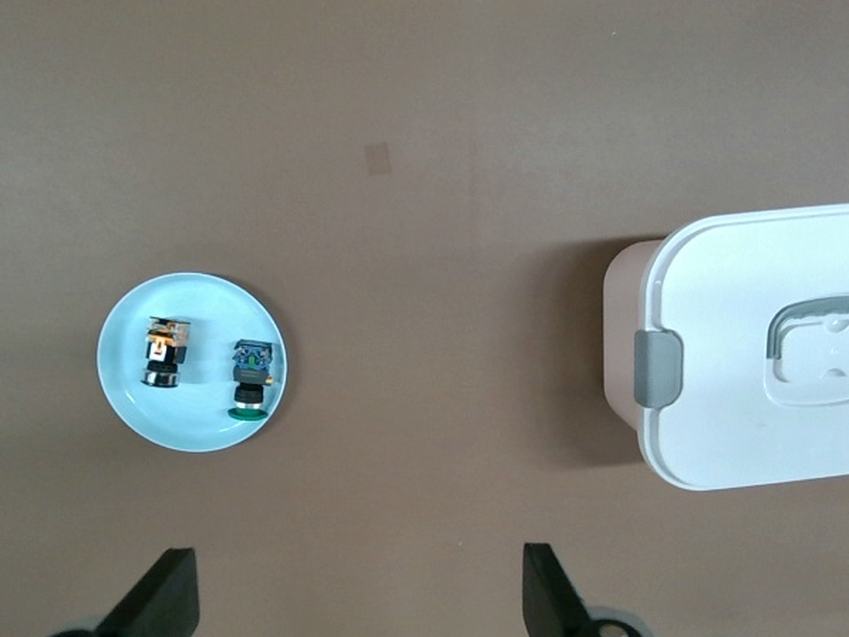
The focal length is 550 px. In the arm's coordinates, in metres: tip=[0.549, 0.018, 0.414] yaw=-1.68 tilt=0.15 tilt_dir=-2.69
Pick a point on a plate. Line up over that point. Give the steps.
Plate: pixel (205, 304)
Where the gripper would land: (356, 322)
Error right in the picture ≈ -0.151 m
Error up in the picture ≈ 0.023 m
Picture right, in the arm's axes = (cos(yaw), sin(yaw)) = (cos(-1.68), sin(-1.68)) = (-0.109, -0.994)
Picture up, in the arm's axes = (-sin(yaw), cos(yaw)) = (0.994, -0.109)
Move = error right × picture right + error up × picture up = -0.151 × (-0.109, -0.994) + 0.023 × (0.994, -0.109) = (0.039, 0.148) m
New position = tip + move = (0.549, 0.018) + (0.039, 0.148) = (0.588, 0.166) m
Length of the move = √(0.039² + 0.148²) = 0.153 m
Lined up before the move (within 0.02 m)? 0.153 ≥ 0.02, so no
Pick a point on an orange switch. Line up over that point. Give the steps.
Orange switch: pixel (161, 351)
Where the gripper would land: (356, 322)
Error right in the picture ≈ -0.188 m
Error up in the picture ≈ -0.018 m
Picture right, in the arm's axes = (cos(yaw), sin(yaw)) = (cos(-1.68), sin(-1.68)) = (-0.109, -0.994)
Picture up, in the arm's axes = (-sin(yaw), cos(yaw)) = (0.994, -0.109)
Move = error right × picture right + error up × picture up = -0.188 × (-0.109, -0.994) + (-0.018) × (0.994, -0.109) = (0.003, 0.189) m
New position = tip + move = (0.549, 0.018) + (0.003, 0.189) = (0.552, 0.207) m
Length of the move = √(0.003² + 0.189²) = 0.189 m
Lined up before the move (within 0.02 m)? 0.189 ≥ 0.02, so no
